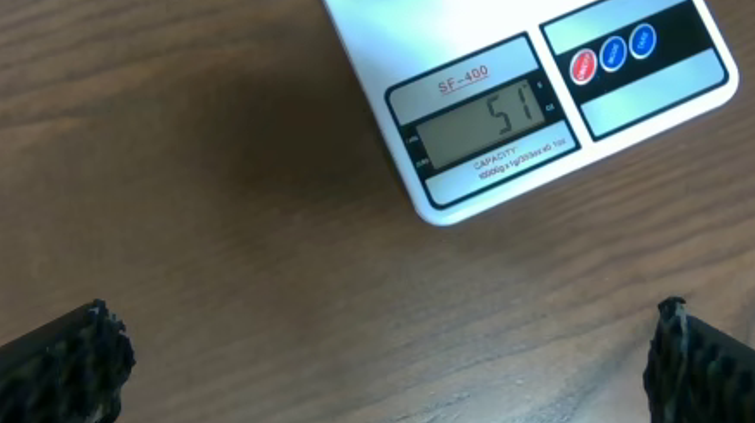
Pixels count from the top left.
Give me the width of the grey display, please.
19 mm.
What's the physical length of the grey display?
51 mm.
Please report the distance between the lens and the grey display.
234 mm.
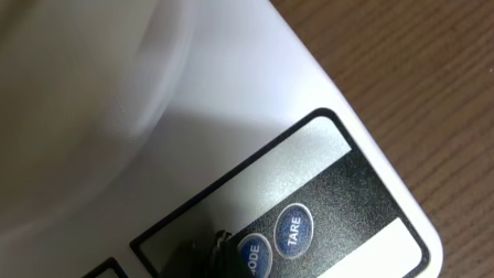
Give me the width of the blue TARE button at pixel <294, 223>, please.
11 mm.
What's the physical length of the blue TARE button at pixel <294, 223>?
15 mm.
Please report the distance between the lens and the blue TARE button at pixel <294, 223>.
100 mm.
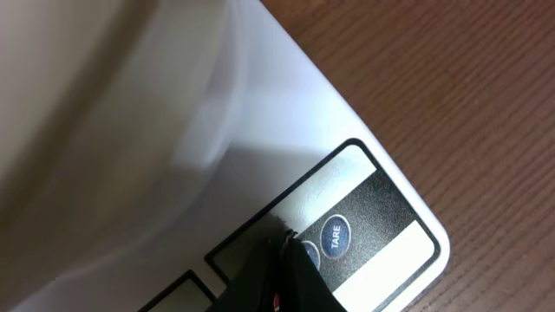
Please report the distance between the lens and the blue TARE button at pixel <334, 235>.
99 mm.
